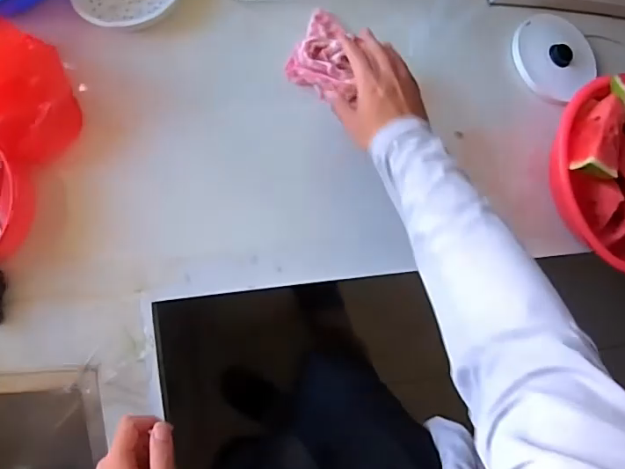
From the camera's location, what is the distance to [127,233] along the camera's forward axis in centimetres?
70.2

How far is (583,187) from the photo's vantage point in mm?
667

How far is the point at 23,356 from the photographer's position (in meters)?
0.649

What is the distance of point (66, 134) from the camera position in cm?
65.0

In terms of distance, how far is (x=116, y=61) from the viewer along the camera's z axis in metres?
0.725

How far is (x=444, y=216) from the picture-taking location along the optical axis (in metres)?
0.486

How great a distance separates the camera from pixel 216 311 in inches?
58.50

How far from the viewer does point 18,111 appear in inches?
22.32

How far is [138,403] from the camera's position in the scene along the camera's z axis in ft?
2.152
